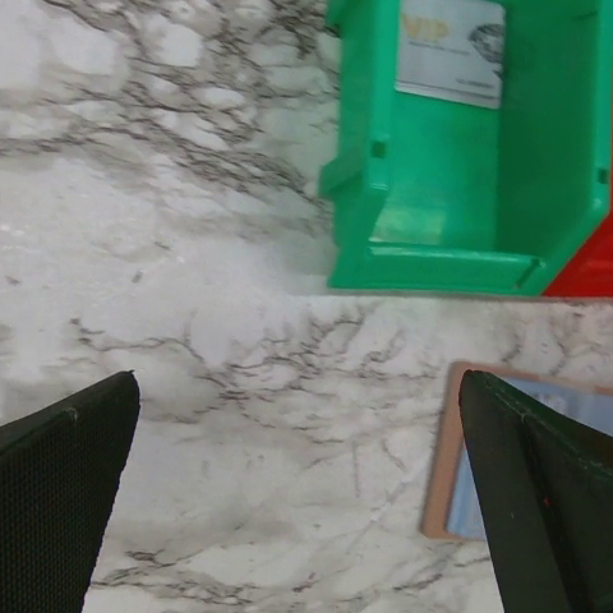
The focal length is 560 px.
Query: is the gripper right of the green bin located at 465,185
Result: No
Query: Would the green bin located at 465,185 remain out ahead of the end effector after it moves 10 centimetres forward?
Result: Yes
